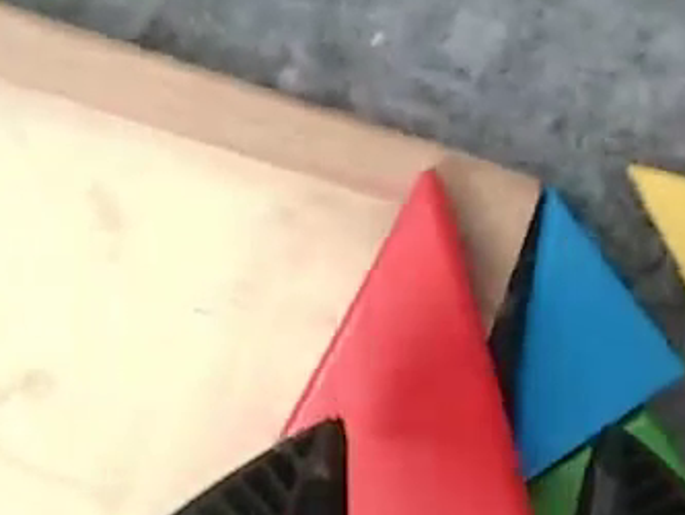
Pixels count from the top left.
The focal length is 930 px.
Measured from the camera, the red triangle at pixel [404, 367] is one hundred thirty-seven millimetres away.
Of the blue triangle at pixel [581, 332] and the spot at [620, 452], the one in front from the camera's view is the spot at [620, 452].
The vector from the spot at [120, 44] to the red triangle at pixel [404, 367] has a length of sixty-four millimetres.
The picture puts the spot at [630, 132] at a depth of one hundred forty-five millimetres.
